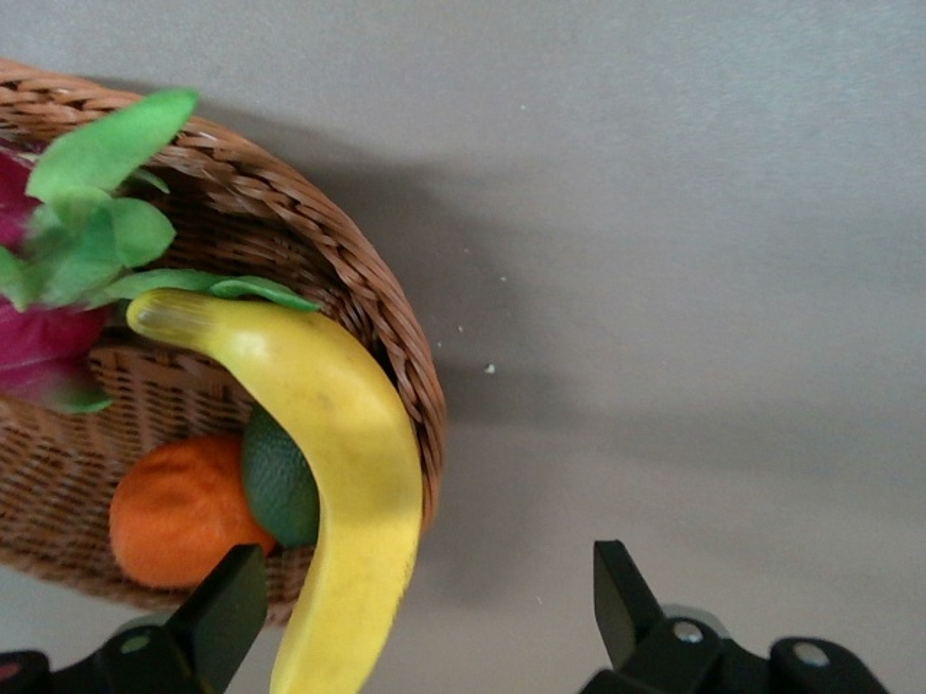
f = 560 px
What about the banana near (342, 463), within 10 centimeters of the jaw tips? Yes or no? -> yes
